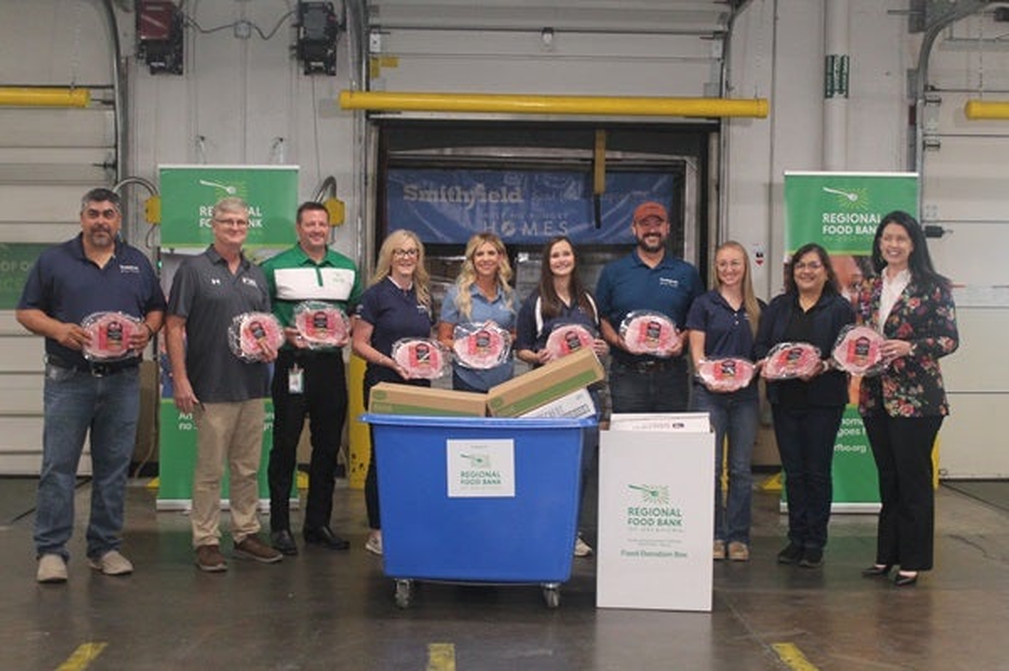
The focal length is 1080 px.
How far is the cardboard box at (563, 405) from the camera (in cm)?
437.1
